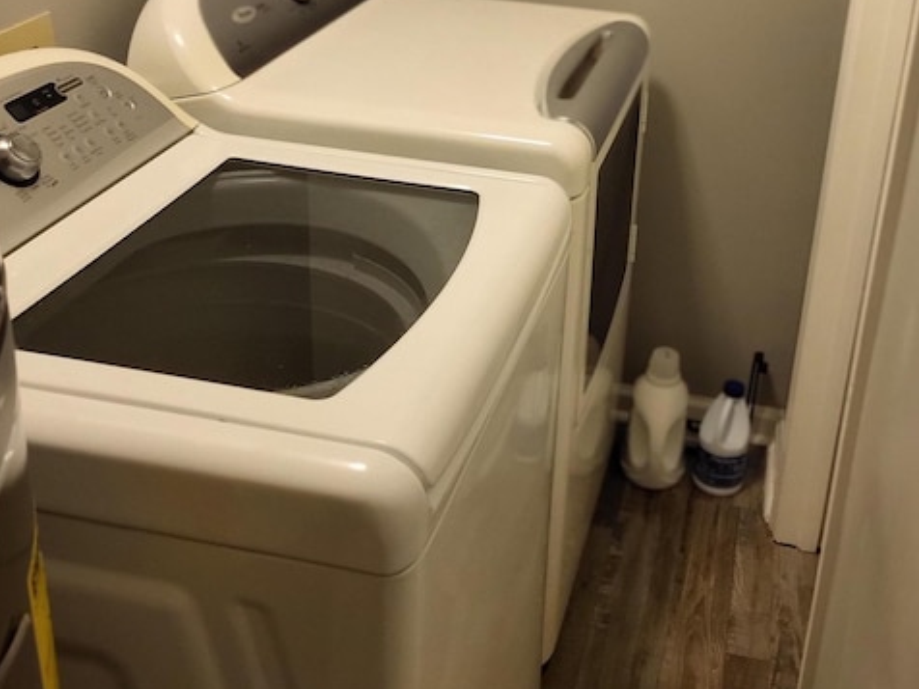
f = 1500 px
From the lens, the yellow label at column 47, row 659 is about 112 cm away.
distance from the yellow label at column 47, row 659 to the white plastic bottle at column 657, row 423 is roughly 163 cm
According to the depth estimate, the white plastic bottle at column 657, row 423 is 266 cm from the camera.
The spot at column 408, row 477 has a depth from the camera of 130 cm.
